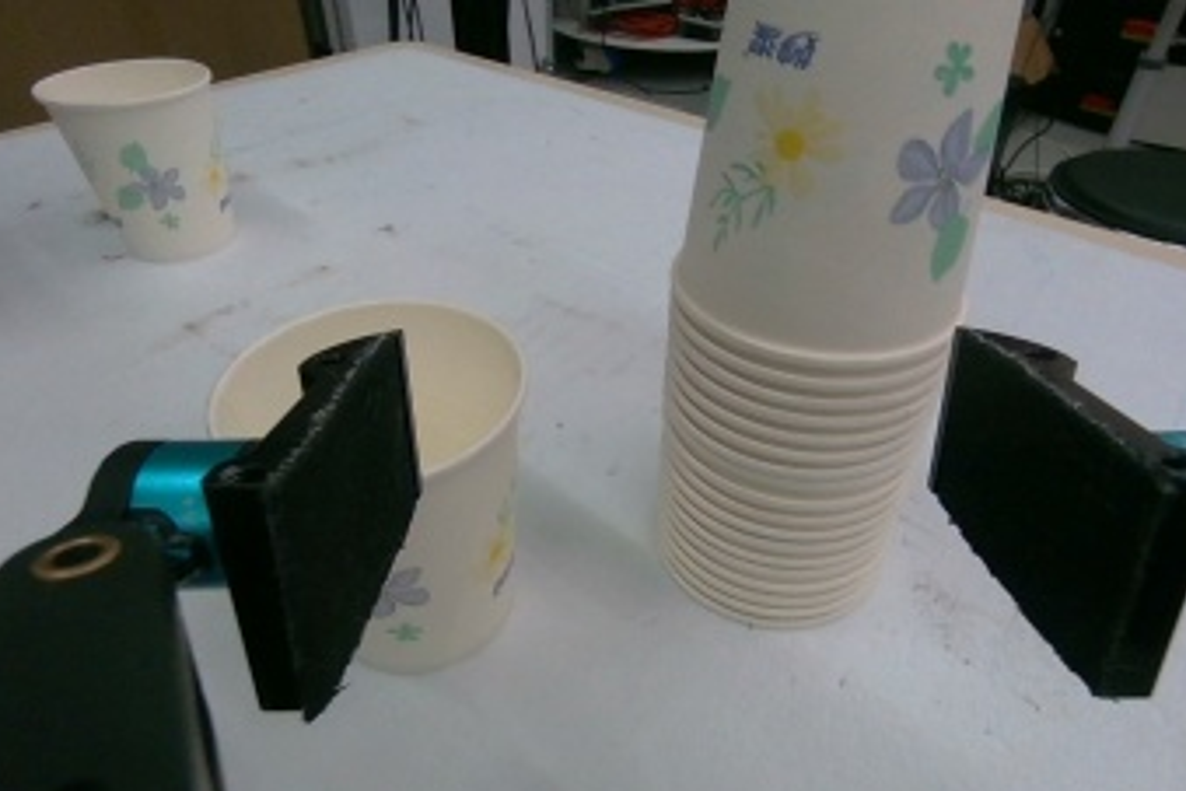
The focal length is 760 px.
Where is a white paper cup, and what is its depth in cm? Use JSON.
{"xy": [127, 110], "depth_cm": 33.4}
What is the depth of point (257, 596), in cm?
7.5
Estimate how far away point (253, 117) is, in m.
0.55
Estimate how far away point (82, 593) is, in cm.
6.1
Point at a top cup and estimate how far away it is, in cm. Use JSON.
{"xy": [858, 85], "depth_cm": 13.4}
